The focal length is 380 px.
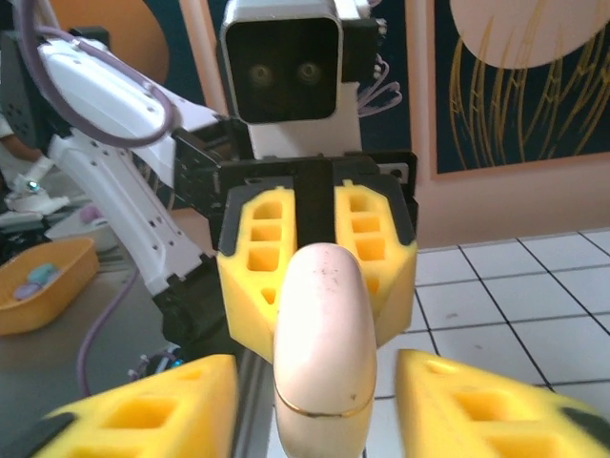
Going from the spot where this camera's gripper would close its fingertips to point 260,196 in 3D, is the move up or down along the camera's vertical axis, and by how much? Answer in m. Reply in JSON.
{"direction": "up", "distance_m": 0.049}

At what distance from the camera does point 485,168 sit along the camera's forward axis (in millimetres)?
684

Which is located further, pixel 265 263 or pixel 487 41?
pixel 487 41

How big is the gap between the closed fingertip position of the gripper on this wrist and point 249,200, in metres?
0.075

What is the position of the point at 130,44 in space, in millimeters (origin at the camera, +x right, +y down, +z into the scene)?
(-290, -313, 619)

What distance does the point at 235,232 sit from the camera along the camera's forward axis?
0.439 ft

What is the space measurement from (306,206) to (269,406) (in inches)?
13.23

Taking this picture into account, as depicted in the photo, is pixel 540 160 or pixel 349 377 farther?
pixel 540 160

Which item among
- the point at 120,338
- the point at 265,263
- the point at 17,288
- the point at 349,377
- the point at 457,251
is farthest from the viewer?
the point at 17,288

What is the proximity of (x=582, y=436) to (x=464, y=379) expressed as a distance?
0.067 feet

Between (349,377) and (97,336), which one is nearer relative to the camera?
(349,377)

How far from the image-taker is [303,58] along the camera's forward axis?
0.439 ft

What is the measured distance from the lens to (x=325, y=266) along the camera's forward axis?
0.090m

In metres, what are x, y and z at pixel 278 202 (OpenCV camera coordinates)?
(-0.010, -0.011, 0.143)

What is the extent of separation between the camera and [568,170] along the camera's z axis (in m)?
0.676

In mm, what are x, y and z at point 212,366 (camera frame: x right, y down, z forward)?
(-20, 29, 81)

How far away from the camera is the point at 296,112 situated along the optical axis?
0.150 meters

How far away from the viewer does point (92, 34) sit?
1.186 ft

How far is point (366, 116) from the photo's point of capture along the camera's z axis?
0.656 m

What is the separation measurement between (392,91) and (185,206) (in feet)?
1.451

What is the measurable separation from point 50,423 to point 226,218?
8.8 cm

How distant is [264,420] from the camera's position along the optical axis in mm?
416

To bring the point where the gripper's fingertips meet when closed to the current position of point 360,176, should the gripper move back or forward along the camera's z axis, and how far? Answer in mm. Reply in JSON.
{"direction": "forward", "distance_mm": 63}

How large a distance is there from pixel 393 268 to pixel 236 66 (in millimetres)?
90

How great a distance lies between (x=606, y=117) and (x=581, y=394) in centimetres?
50.0

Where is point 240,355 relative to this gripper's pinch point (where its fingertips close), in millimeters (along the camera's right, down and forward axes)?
(-85, 124, 394)

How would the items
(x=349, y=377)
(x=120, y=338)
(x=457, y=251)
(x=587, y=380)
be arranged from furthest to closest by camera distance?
(x=457, y=251)
(x=120, y=338)
(x=587, y=380)
(x=349, y=377)
